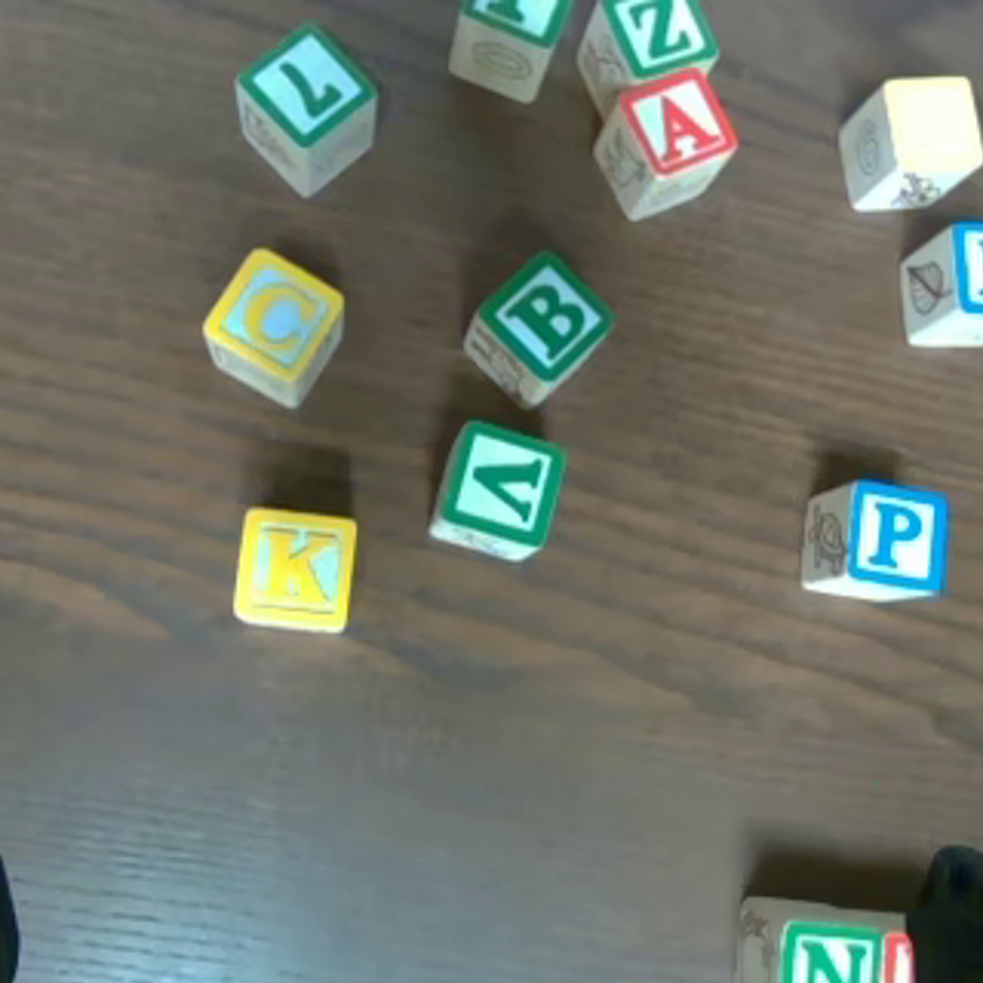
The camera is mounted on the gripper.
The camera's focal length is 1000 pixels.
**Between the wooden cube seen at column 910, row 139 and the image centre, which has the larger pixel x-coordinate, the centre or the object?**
the object

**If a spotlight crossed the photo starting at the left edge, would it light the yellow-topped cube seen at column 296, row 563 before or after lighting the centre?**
before

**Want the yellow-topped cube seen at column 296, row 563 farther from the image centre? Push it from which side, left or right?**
right

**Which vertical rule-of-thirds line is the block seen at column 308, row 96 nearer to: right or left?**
left

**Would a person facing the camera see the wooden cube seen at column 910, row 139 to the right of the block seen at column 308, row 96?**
no

